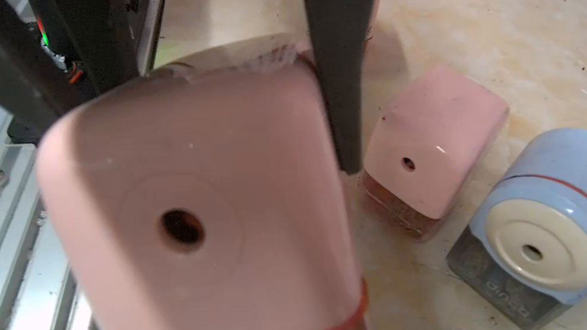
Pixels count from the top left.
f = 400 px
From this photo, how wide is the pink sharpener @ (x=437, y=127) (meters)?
0.052
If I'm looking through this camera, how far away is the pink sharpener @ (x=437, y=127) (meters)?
0.212
